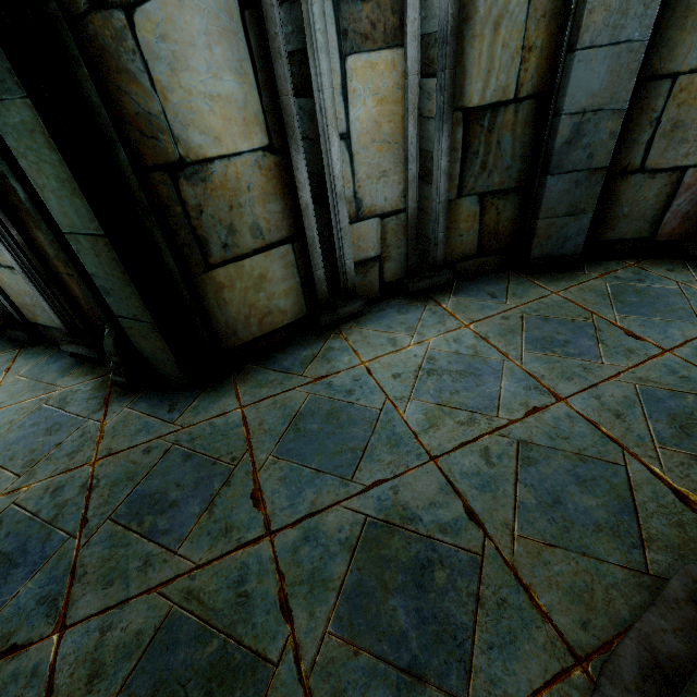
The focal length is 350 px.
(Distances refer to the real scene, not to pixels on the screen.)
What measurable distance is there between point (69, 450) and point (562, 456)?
304 cm

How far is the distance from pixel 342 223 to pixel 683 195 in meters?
2.97

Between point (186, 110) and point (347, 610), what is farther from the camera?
point (186, 110)

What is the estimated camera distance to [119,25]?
1571 mm

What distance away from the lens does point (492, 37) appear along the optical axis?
7.71 feet

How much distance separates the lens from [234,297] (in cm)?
250

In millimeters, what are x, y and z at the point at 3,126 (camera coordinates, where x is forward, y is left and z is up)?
(1669, 1651, 1061)

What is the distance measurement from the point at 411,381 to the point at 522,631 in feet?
4.65

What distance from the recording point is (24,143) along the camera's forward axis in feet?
5.53

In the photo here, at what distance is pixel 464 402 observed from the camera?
7.38 ft

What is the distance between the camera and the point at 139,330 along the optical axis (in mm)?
2371

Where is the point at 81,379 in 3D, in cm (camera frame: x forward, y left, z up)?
(290, 222, -26)

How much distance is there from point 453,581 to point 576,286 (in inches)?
109

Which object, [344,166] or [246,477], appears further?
[344,166]

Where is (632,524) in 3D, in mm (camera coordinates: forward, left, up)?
(1588, -1293, -801)

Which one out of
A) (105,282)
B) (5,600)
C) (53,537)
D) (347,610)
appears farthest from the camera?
(105,282)

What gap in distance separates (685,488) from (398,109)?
2.78 meters

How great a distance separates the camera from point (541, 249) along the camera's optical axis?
3229mm

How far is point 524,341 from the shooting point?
8.67ft

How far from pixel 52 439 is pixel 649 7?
4.85 metres

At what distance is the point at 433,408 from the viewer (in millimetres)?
2236

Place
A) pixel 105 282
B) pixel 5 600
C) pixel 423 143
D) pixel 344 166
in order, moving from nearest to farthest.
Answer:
pixel 5 600 → pixel 105 282 → pixel 344 166 → pixel 423 143
